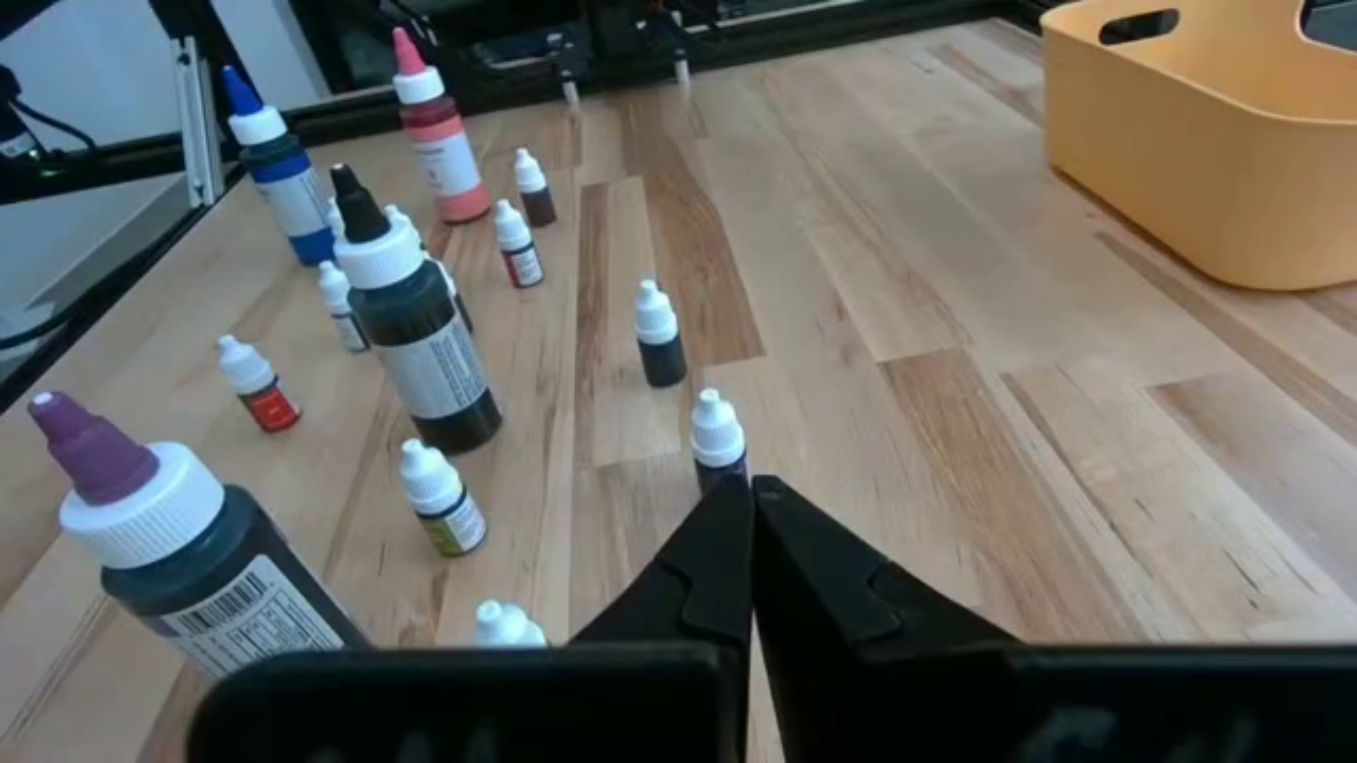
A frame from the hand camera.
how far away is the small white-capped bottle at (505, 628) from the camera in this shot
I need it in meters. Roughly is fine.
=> 0.17 meters
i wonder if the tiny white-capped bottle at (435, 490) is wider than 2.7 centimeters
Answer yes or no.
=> no
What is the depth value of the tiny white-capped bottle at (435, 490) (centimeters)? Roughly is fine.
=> 23 centimeters
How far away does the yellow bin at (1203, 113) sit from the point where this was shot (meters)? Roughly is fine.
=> 0.27 meters
